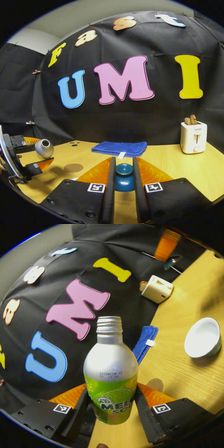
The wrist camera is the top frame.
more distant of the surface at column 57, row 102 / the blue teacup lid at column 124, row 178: surface at column 57, row 102
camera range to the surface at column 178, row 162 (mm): 311
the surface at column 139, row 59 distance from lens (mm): 556
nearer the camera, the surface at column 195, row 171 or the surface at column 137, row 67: surface at column 195, row 171
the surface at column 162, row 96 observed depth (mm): 532
